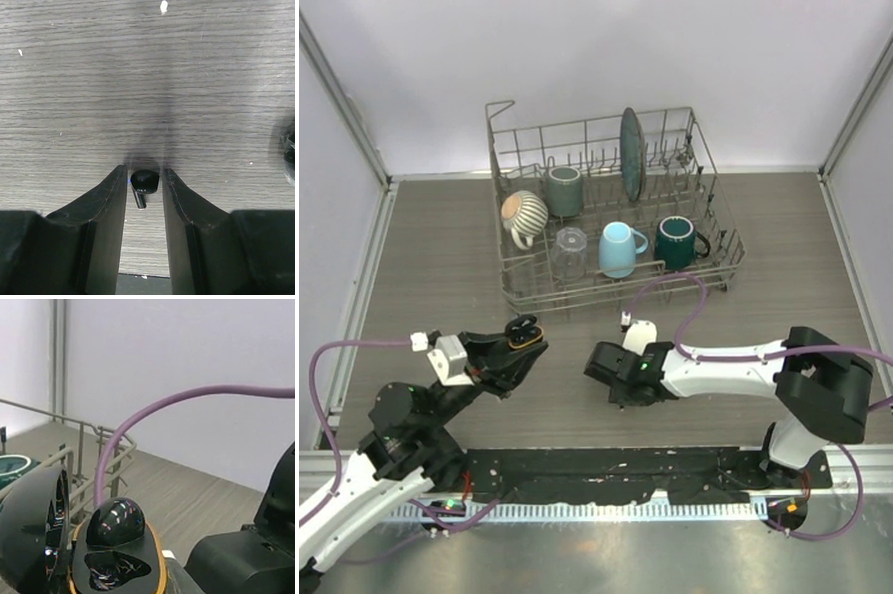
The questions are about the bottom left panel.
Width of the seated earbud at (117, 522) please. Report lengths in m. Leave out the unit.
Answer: 0.016
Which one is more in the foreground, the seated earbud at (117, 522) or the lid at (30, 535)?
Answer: lid
